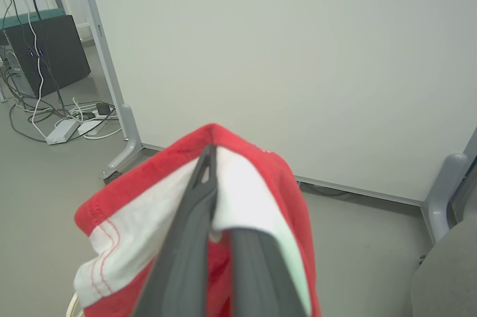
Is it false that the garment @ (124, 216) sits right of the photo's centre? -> yes
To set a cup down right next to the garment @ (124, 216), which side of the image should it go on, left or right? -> left
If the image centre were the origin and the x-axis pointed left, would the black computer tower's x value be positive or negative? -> positive
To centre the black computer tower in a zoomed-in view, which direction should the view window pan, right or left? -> left
